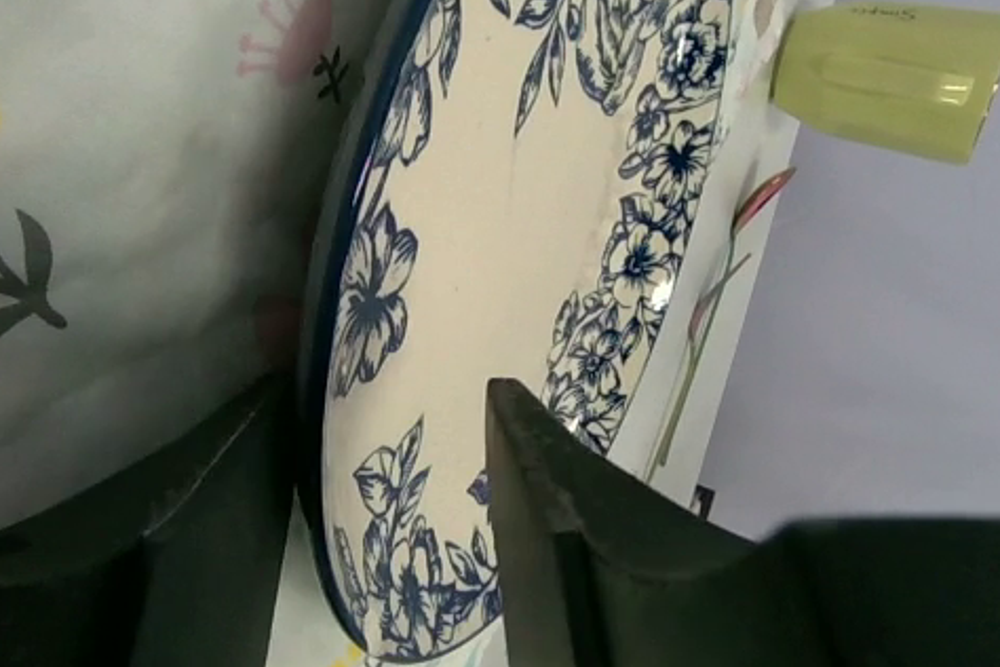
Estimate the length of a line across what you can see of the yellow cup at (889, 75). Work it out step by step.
Physical size ≈ 7.7 cm
Edges: (873, 144), (906, 4)
Size in the image = √((906 - 873)² + (144 - 4)²) = 144 px
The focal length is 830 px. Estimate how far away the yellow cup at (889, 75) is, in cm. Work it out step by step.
Distance = focal length × physical size / size in the image = 830 × 7.7 / 144 = 44.4 cm
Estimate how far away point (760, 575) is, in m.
0.038
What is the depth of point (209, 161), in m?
0.117
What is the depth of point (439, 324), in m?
0.184
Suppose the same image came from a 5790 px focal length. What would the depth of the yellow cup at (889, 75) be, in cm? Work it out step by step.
Distance = focal length × physical size / size in the image = 5790 × 7.7 / 144 = 309.6 cm
